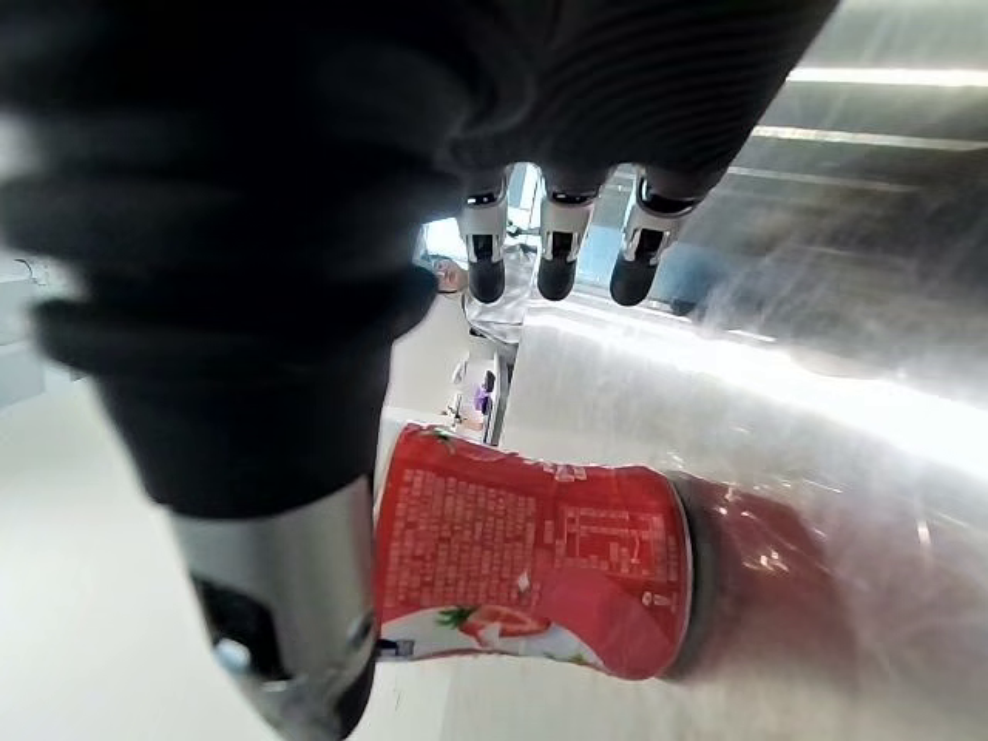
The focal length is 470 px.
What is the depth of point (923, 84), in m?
0.118
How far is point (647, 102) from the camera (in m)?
0.072
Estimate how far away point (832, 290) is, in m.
0.132
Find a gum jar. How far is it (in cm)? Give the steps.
Location: (541, 556)
Opposite edges: (528, 655), (543, 461)
Apparent size = sqrt((543 - 528)**2 + (655 - 461)**2) = 195 px
True size ~ 5.4 cm
Distance = focal length * true size / apparent size = 470 * 5.4 / 195 = 13.0 cm
